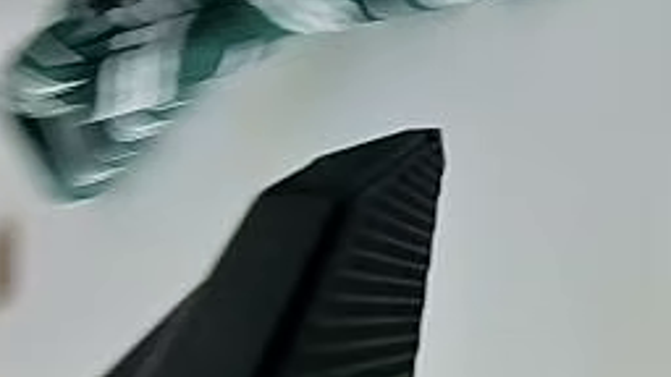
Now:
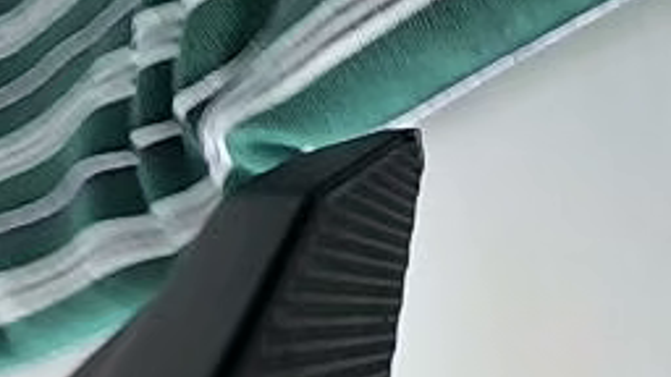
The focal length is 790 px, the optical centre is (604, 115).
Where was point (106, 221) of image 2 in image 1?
hidden
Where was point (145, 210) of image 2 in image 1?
hidden
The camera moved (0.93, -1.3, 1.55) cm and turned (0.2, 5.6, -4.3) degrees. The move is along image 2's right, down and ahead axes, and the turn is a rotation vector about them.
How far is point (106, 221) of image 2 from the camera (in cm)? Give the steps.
Same point in image 1: hidden, so can't triangulate
Estimated depth ≈ 19.1 cm
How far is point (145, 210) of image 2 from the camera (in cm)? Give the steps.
Same point in image 1: hidden, so can't triangulate
Estimated depth ≈ 18.2 cm
